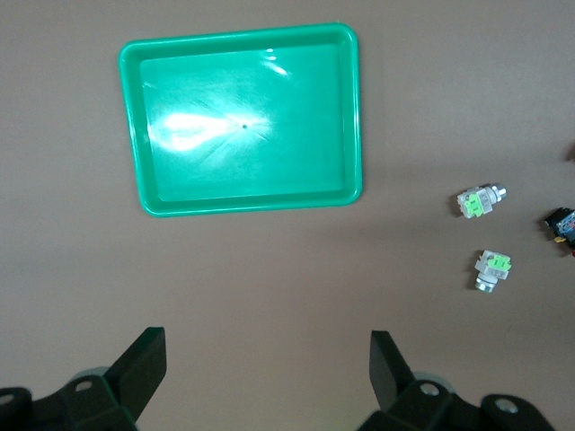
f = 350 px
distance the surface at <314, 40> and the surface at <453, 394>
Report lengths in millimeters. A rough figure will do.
approx. 493 millimetres
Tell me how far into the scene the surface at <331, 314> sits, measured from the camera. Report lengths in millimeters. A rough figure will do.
approx. 587 millimetres
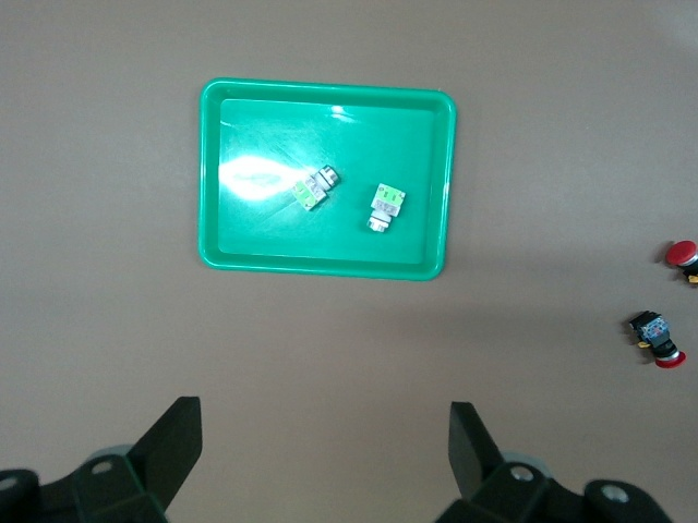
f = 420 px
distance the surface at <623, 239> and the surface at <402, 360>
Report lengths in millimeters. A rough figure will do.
approx. 363 millimetres
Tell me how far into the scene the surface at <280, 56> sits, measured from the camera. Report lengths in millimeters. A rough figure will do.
approx. 566 millimetres
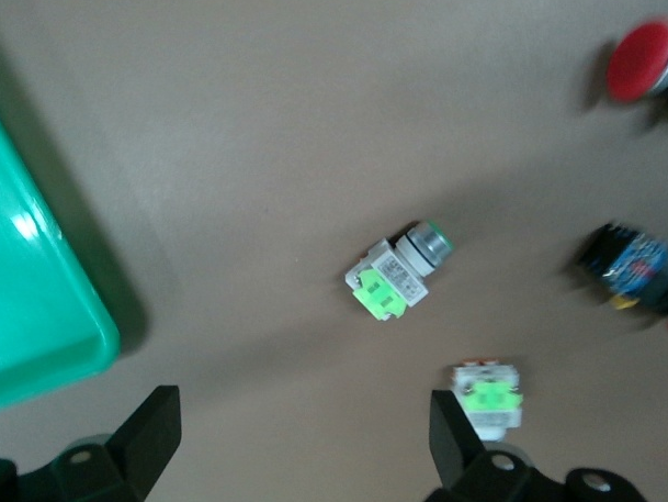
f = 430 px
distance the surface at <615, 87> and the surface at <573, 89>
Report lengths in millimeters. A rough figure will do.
approx. 22 millimetres
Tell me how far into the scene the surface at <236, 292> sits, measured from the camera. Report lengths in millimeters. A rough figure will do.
approx. 286 millimetres
